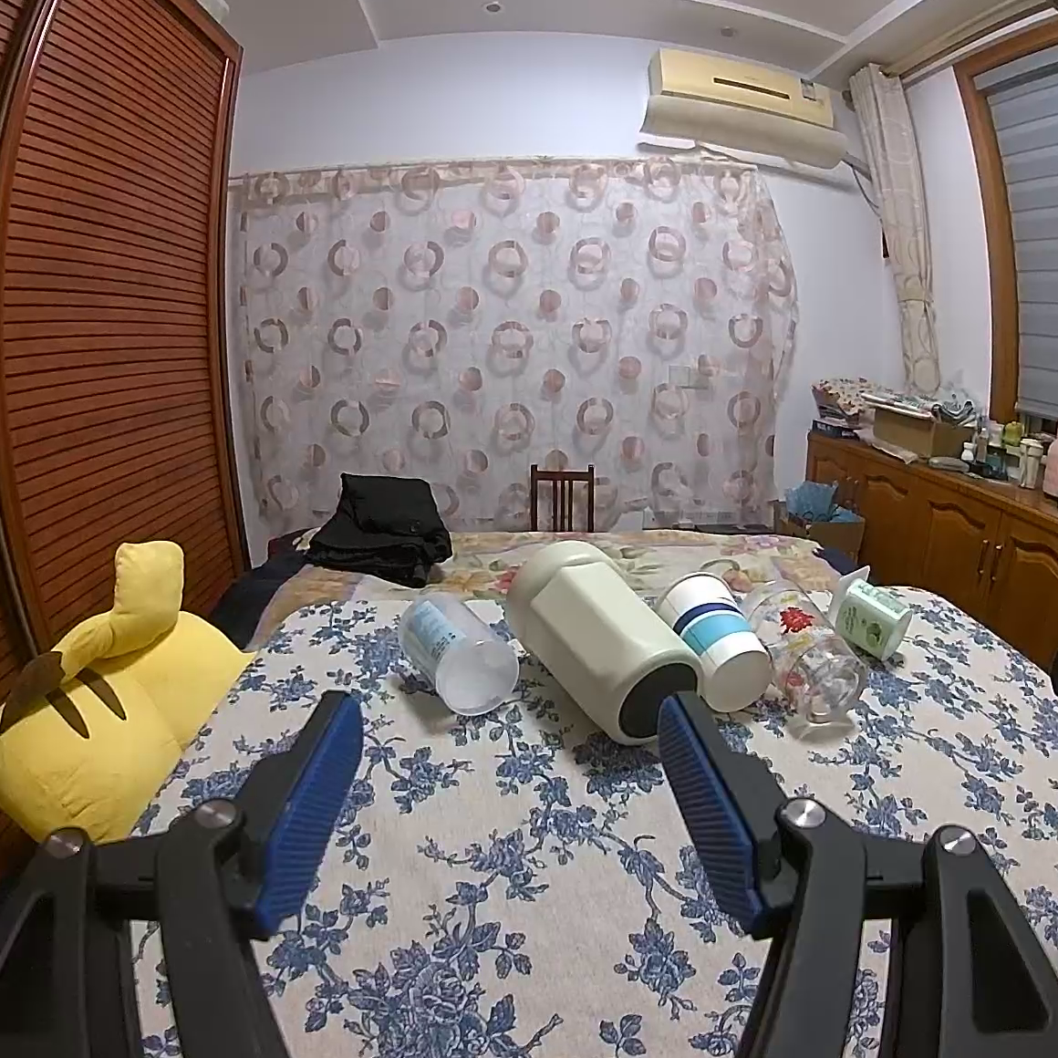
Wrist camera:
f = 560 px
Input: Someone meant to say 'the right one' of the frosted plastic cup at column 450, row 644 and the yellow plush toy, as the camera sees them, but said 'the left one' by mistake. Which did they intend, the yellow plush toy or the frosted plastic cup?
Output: The frosted plastic cup
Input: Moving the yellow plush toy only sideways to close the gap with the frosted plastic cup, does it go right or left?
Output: Right
